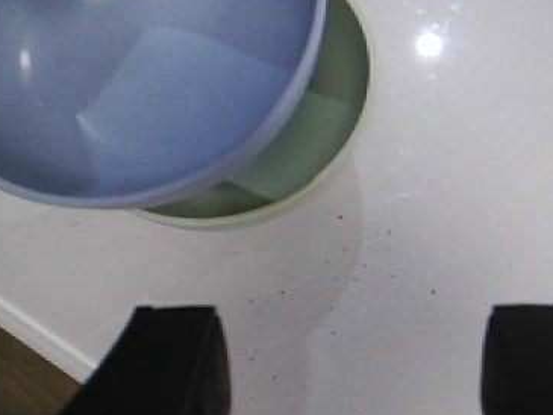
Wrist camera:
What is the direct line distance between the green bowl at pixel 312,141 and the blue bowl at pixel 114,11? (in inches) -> It's about 3.8 in.
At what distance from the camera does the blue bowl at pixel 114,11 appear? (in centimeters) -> The camera is 29.5 cm from the blue bowl at pixel 114,11.
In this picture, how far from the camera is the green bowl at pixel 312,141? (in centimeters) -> Somewhere near 32.6 cm.
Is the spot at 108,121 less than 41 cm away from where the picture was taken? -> Yes
